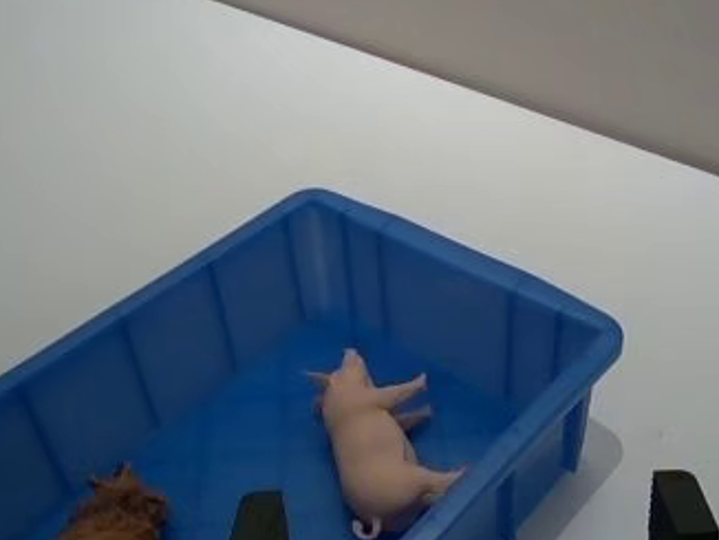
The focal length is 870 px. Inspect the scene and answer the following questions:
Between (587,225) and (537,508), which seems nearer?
(537,508)

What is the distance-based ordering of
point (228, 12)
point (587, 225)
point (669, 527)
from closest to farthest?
point (669, 527), point (587, 225), point (228, 12)

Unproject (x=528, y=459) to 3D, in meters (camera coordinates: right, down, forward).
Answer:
(0.064, 0.072, 0.322)

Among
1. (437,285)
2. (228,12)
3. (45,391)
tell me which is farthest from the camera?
(228,12)

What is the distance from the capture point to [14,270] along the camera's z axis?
1.729 ft

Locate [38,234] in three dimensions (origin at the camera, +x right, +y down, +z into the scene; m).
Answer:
(-0.194, -0.021, 0.551)

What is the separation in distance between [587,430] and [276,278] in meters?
0.164

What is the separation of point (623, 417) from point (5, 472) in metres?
0.262

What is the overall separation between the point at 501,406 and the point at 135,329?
16.5 centimetres

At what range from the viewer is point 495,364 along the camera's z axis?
0.389 metres

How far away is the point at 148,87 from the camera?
27.19 inches

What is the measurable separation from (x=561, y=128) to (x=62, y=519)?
401 millimetres

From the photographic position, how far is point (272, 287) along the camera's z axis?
0.427m

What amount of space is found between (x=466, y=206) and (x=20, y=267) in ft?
0.871

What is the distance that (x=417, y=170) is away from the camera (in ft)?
1.867

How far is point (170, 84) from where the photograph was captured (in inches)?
27.23

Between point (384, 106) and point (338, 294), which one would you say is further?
point (384, 106)

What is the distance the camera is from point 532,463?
328mm

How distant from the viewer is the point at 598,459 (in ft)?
1.225

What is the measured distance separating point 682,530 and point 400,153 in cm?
45.5

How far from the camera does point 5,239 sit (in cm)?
55.1

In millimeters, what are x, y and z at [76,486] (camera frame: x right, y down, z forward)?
(-119, 92, 378)
